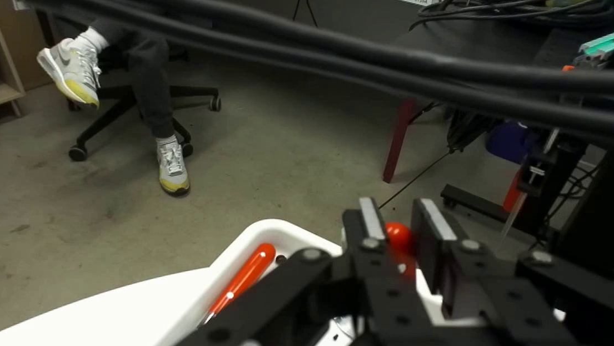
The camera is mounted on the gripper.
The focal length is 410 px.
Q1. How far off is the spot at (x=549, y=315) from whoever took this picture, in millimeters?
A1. Close to 90 mm.

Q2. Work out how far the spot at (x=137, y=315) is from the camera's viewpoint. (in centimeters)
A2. I'd say 33.2 cm.

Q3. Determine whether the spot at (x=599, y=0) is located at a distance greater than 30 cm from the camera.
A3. Yes

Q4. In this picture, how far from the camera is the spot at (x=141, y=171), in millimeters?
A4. It's about 1665 mm away.

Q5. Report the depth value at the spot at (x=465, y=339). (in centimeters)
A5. The spot at (x=465, y=339) sits about 9.1 cm away.

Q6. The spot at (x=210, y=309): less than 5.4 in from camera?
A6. No

